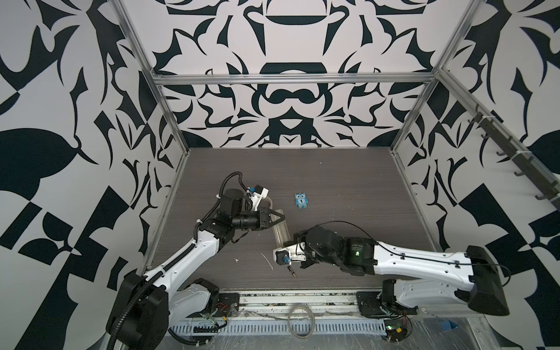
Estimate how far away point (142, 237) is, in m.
0.91
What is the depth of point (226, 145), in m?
1.25
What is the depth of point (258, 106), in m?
1.07
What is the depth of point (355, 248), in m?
0.54
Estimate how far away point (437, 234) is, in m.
0.95
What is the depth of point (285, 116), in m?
1.11
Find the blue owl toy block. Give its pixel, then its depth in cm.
(301, 199), 100.4 cm
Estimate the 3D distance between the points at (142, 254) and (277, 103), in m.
0.88
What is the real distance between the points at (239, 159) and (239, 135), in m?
0.13
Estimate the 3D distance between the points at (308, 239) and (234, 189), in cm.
27.2
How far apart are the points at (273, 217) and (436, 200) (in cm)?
72.7
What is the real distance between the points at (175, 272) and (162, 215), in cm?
65.9
